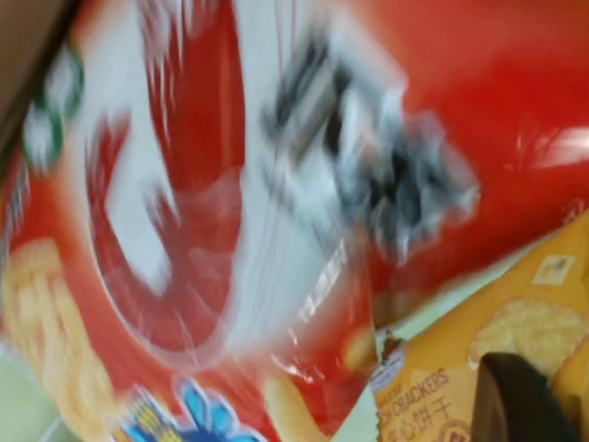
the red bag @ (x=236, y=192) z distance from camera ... 17.0 cm
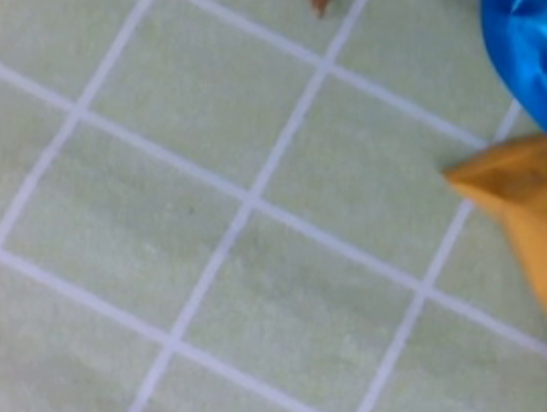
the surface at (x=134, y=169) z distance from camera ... 31.0 cm
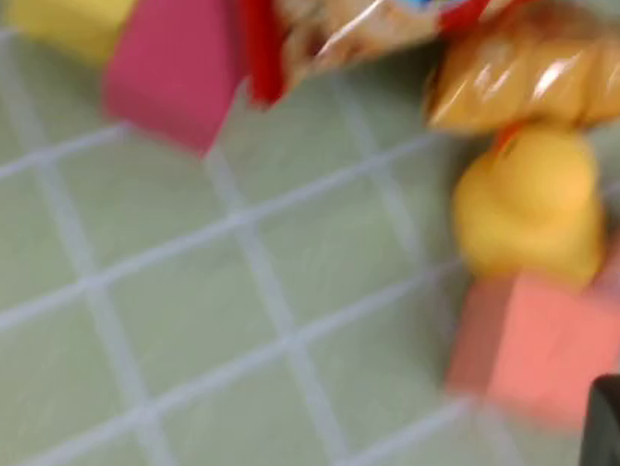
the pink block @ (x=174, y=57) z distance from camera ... 25.5 cm
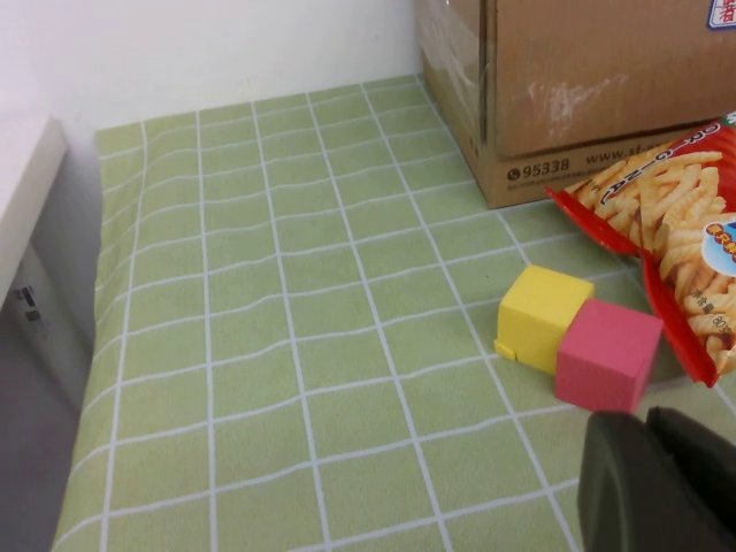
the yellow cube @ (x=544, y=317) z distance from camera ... 33.3 cm
